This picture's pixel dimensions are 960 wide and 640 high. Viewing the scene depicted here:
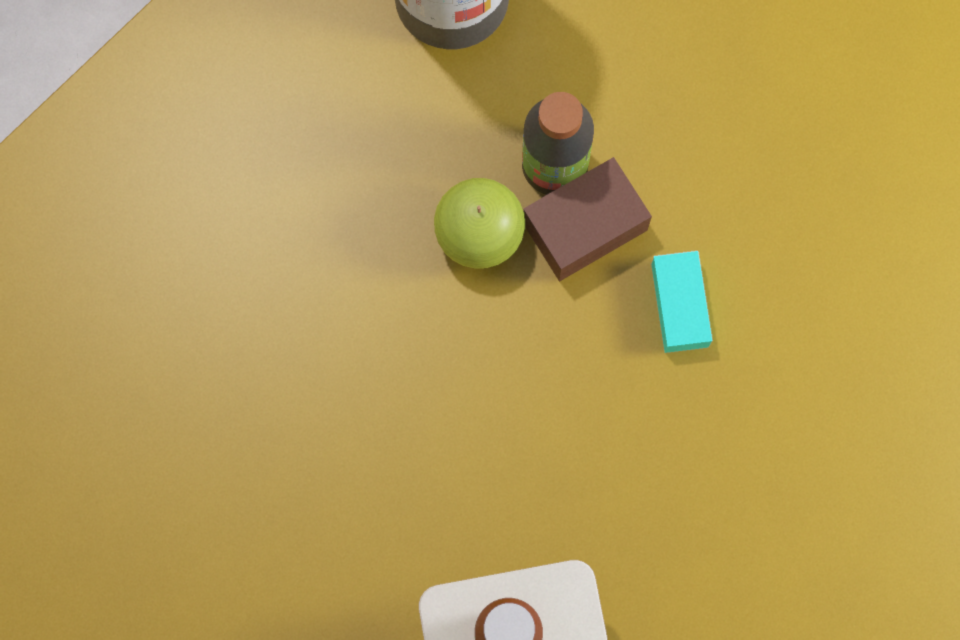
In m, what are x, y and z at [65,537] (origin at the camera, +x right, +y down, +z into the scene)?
(-0.297, 0.156, 1.255)

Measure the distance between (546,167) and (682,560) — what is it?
296 mm

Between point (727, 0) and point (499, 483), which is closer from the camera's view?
point (499, 483)

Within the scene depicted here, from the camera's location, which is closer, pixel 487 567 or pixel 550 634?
pixel 550 634

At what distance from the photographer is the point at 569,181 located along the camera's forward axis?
4.208 ft

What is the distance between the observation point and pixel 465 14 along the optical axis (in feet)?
4.19

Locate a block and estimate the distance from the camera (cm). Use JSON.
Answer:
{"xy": [681, 302], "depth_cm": 126.9}

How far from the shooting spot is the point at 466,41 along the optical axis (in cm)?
132.7

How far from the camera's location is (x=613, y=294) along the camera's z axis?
1.29 metres

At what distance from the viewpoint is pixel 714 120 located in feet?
4.34

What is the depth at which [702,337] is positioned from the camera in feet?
4.14

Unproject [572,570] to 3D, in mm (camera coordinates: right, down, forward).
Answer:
(62, 168, 1174)

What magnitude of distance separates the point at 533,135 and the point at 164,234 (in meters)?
0.29

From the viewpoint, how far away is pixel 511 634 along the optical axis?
104.1 centimetres

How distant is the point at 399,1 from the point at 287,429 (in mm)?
328

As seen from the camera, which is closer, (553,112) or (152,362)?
(553,112)

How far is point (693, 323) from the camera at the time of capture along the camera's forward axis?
1265 millimetres

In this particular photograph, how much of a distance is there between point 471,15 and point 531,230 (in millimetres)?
163
